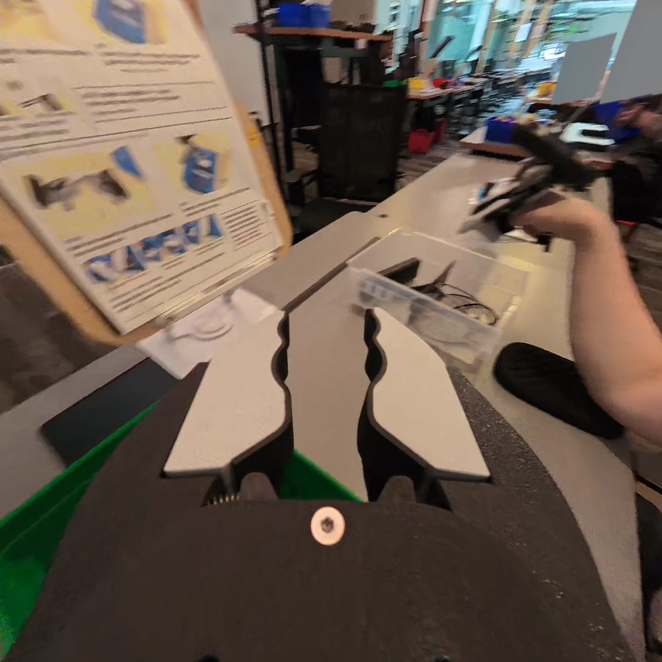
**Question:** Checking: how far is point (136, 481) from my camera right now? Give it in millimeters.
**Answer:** 59 millimeters.

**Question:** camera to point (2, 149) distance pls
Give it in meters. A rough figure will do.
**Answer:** 0.24 meters.

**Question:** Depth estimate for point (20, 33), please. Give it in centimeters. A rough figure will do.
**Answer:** 24 centimeters.

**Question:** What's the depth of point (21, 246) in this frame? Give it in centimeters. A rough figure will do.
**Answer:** 26 centimeters.

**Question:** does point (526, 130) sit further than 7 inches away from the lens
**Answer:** Yes.

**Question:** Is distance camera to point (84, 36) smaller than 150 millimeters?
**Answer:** No.

